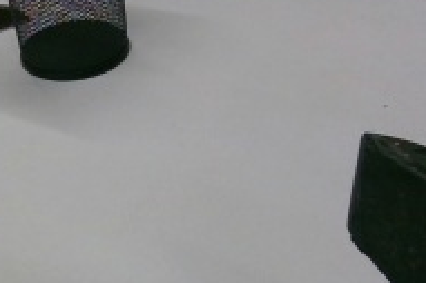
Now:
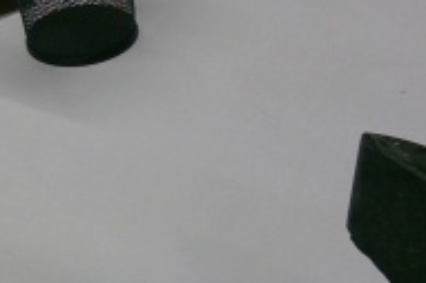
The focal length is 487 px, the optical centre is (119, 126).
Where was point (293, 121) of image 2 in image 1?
[280, 134]
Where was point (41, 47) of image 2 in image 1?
[35, 62]
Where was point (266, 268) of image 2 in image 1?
[253, 276]
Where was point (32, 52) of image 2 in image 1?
[26, 66]
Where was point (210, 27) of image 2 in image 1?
[200, 43]
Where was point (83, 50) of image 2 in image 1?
[76, 64]
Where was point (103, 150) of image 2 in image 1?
[96, 162]
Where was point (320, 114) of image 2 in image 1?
[305, 127]
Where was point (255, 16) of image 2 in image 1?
[244, 32]
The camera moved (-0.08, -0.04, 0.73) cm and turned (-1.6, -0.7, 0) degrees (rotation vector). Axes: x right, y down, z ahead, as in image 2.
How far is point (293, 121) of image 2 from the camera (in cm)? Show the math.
In image 1: (280, 134)
Lens distortion: small
Corrected for the turn = (280, 134) rotated by (1.6, 0.7, 0) degrees = (287, 120)
Parallax in x = 287 - 293 = -6 px, too small to triangulate
Depth by eye ≈ 26.3 cm
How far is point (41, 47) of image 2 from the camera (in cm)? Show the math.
In image 1: (35, 62)
Lens distortion: small
Corrected for the turn = (35, 62) rotated by (1.6, 0.7, 0) degrees = (41, 48)
Parallax in y = 48 - 47 = 1 px, too small to triangulate
Depth by eye ≈ 33.1 cm
